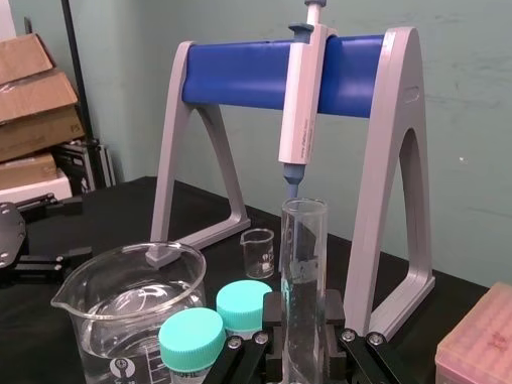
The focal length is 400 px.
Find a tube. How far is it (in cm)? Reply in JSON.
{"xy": [304, 220], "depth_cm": 14.4}
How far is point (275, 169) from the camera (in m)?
1.020
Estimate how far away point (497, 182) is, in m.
0.660
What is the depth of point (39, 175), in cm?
162.1
